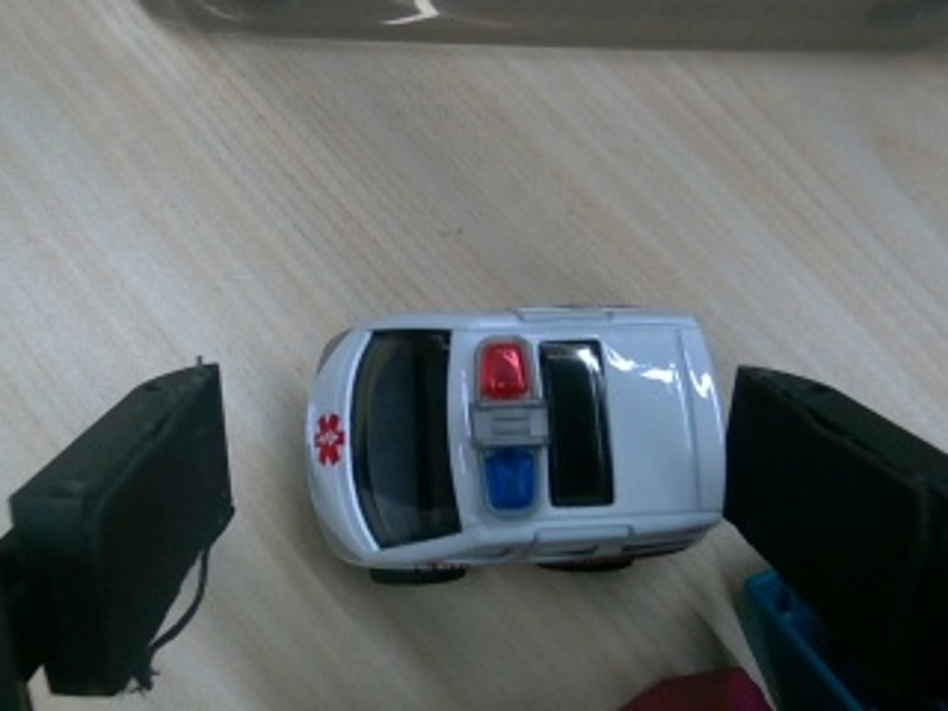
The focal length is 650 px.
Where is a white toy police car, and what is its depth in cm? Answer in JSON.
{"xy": [513, 428], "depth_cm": 8.3}
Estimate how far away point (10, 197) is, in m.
0.128
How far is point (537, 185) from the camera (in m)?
0.129
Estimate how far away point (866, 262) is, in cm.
12.6
